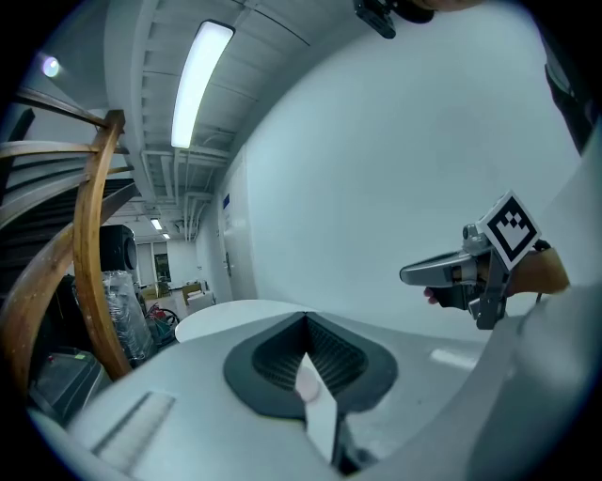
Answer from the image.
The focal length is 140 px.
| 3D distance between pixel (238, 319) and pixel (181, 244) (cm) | 442 |
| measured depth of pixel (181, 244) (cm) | 349 |
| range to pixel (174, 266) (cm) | 333 |
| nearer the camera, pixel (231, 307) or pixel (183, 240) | pixel (231, 307) |
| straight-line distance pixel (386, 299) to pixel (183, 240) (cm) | 501 |
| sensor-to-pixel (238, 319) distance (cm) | 63 |
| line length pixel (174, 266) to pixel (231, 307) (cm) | 426 |
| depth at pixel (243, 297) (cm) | 143 |
